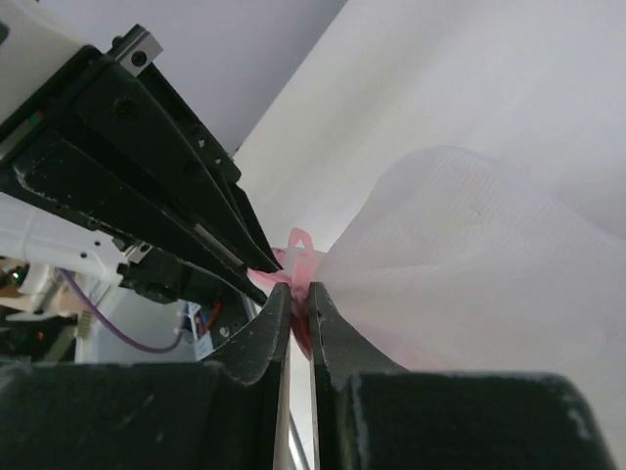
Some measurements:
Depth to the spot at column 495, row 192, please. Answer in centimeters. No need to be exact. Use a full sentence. From where the picture was taken, the spot at column 495, row 192 is about 32 cm away.
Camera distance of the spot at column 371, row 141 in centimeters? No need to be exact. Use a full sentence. By my estimate, the spot at column 371, row 141 is 45 cm from the camera.
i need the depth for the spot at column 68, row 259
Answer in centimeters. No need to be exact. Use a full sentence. The scene depth at the spot at column 68, row 259 is 43 cm.
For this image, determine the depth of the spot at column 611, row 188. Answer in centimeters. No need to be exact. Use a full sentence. The camera is separated from the spot at column 611, row 188 by 26 cm.
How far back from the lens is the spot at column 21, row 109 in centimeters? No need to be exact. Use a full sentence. From where the picture was taken, the spot at column 21, row 109 is about 13 cm away.
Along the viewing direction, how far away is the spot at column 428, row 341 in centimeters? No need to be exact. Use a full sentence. In this image, the depth of the spot at column 428, row 341 is roughly 31 cm.
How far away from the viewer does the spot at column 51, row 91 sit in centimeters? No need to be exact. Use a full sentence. The estimated depth of the spot at column 51, row 91 from the camera is 13 cm.
